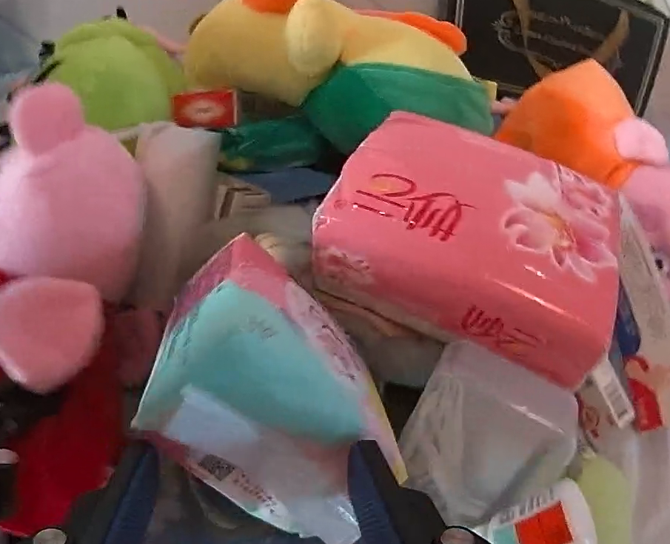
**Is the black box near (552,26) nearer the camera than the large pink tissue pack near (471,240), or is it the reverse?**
the large pink tissue pack

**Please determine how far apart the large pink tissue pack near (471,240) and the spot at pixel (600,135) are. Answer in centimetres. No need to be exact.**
19 cm

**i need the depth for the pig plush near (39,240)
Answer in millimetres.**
144 mm

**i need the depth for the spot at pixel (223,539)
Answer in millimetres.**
146 mm

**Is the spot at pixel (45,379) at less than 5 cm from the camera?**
nope

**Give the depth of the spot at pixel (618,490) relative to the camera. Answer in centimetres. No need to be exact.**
14 cm

